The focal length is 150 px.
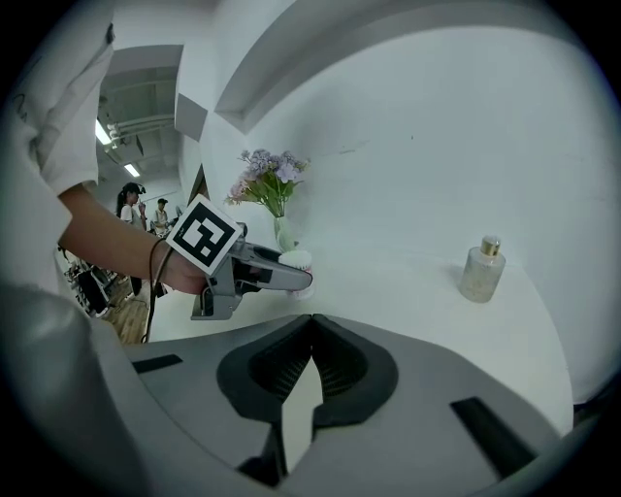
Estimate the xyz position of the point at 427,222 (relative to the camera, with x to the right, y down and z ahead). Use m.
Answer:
(0.275, -0.053, 0.295)

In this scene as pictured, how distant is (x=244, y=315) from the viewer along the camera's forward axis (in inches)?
10.21

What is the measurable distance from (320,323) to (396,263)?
302 mm

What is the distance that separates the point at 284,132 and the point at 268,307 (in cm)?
59.7

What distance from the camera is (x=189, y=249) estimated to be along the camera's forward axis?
128mm

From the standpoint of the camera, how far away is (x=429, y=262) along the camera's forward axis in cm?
29.0

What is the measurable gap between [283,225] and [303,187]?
18.4 centimetres

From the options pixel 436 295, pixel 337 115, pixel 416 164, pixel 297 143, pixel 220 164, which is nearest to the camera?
pixel 436 295

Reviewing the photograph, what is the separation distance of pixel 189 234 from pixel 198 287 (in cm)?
8.3

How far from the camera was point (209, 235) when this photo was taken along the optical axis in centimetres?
13.7

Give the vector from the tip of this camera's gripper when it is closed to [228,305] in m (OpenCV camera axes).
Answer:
(-0.105, 0.029, 0.069)

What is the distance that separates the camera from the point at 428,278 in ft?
0.817

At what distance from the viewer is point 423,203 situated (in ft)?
0.943

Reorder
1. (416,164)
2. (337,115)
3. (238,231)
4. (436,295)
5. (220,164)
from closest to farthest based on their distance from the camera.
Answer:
(238,231) < (436,295) < (416,164) < (337,115) < (220,164)

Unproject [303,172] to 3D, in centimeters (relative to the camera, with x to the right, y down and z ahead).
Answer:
(-3.0, -26.2, 49.8)

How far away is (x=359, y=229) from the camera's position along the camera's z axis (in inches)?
16.95

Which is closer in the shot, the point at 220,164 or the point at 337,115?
the point at 337,115

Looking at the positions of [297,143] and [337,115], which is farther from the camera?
[297,143]

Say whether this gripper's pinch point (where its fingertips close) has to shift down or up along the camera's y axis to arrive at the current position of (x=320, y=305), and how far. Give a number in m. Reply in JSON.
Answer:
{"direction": "down", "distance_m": 0.058}

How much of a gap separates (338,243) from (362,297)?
259mm

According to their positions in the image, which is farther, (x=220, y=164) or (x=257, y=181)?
(x=220, y=164)

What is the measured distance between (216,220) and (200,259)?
45 mm

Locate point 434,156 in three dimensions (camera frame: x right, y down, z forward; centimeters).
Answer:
(26.5, -19.1, 23.4)

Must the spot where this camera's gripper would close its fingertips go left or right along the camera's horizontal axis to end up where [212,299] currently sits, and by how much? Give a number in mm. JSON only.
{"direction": "left", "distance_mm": 124}

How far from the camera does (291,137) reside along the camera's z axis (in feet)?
1.544

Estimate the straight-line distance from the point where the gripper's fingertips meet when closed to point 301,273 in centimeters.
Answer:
10.3

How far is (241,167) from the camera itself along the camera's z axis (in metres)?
0.689
